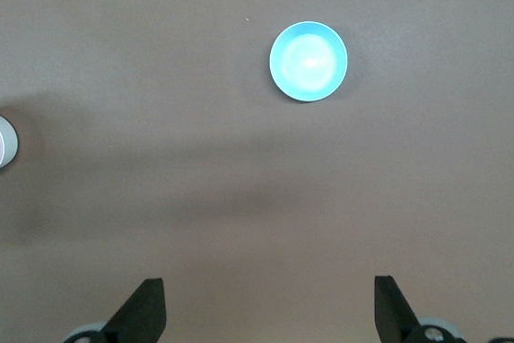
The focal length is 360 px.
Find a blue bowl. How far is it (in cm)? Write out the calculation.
Position in the image: (308, 61)
Opposite edges: (308, 21), (308, 100)
Size in pixels = 100 - 21 = 79 px
Physical size ~ 12.5 cm
Depth = focal length * physical size / size in pixels = 360 * 12.5 / 79 = 57.0 cm
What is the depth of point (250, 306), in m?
0.67
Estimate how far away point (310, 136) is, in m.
0.61
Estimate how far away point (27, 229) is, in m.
0.67
